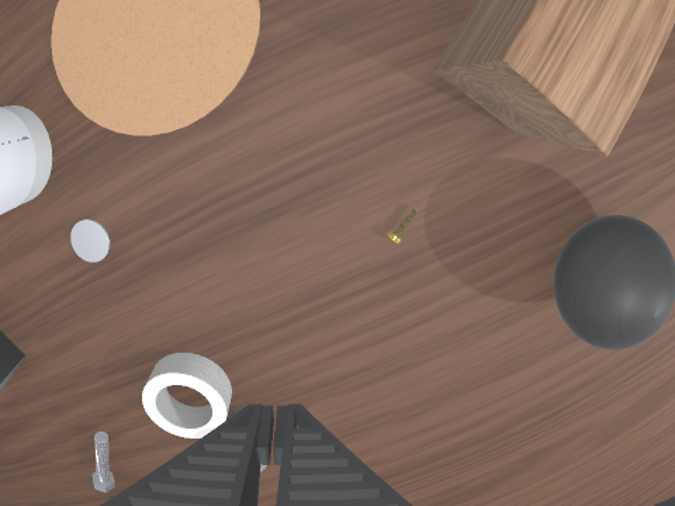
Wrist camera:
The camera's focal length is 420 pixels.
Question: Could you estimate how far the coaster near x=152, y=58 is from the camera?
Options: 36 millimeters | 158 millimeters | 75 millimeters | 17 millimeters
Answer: 158 millimeters

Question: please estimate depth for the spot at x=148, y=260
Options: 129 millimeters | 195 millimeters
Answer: 195 millimeters

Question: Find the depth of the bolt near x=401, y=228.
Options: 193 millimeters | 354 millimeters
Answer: 193 millimeters

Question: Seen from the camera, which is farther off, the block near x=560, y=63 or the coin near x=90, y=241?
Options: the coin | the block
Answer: the coin

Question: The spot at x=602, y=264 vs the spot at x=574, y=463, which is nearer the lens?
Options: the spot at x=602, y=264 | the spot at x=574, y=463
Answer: the spot at x=602, y=264

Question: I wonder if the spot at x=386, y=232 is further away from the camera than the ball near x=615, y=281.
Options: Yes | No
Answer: Yes

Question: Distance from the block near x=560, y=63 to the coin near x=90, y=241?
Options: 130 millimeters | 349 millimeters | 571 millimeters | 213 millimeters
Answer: 213 millimeters

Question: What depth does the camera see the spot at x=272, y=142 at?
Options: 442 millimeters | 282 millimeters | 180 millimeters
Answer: 180 millimeters

